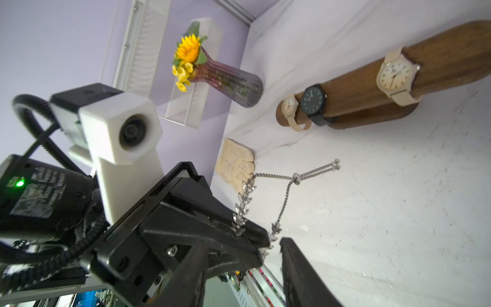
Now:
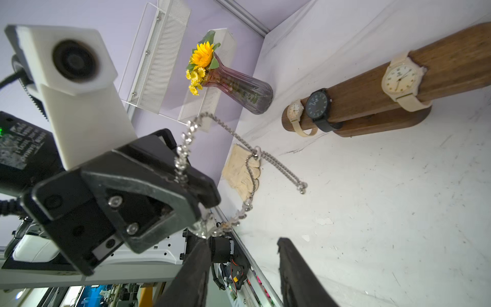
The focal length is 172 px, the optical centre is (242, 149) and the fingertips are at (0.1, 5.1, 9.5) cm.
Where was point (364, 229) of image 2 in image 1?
[359, 217]
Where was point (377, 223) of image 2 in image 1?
[371, 211]
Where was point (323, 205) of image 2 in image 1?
[320, 196]
